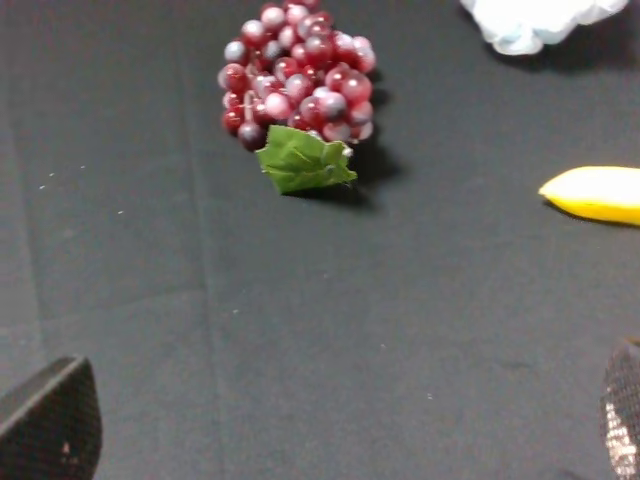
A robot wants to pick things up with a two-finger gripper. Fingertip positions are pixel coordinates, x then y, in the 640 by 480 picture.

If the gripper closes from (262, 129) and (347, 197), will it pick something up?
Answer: Yes

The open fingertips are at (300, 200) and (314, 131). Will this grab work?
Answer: No

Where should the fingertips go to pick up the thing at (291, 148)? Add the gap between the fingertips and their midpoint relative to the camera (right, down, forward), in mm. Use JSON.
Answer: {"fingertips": [[259, 138], [349, 189]], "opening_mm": 74, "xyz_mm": [-15, -53, 403]}

